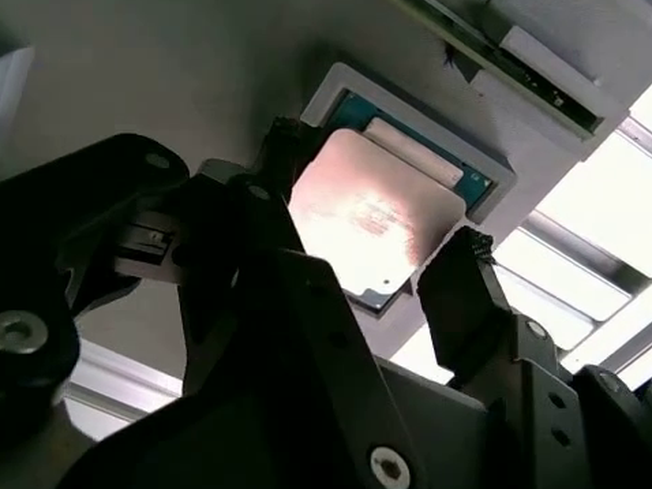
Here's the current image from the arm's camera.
Q1. Which one is less deep in the scene, the point at (51, 135) or the point at (329, 2)? Tell me briefly.
A1. The point at (329, 2), by the look of it.

Q2. I want to know how far the point at (303, 17) is from the camera. Answer in a sentence.
A2. The camera is 133 mm from the point at (303, 17).

Q3. In this picture, how far from the camera is the point at (490, 335)? Tell me briefly.
A3. Roughly 120 mm.

Q4. Say the depth of the point at (383, 45). Tell me briefly.
A4. Around 136 mm.

Q5. What depth would a depth sensor at the camera report for the point at (352, 101)? Answer in a sentence.
A5. That's 133 mm.

Q6. Along the viewing direction, how far away is the point at (614, 146)? Tell me briefly.
A6. Looks like 156 mm.

